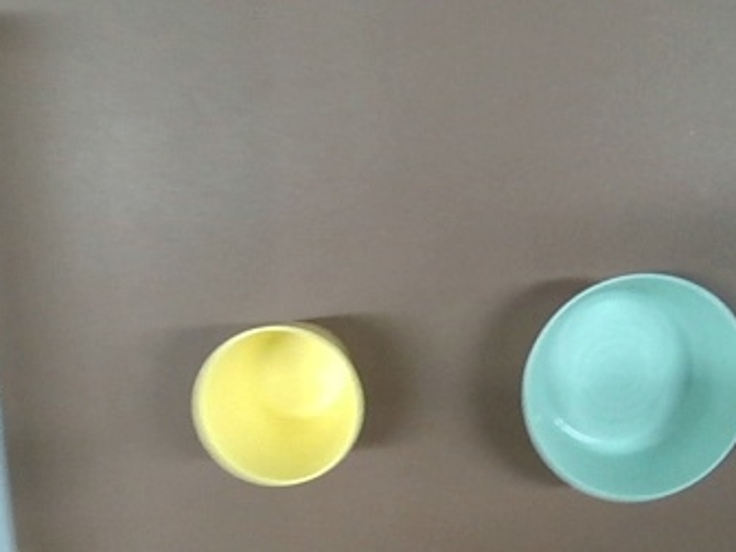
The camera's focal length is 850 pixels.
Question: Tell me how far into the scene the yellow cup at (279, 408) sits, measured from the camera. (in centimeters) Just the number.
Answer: 47

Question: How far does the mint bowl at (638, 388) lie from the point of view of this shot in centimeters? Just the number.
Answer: 47

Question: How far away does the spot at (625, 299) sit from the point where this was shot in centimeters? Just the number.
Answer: 46

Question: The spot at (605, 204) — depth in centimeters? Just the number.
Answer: 46

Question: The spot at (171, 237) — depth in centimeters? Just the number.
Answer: 47

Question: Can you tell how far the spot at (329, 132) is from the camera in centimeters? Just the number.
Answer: 46

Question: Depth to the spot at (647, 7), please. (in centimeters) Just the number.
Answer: 45

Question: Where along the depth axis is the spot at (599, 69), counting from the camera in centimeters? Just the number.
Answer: 46

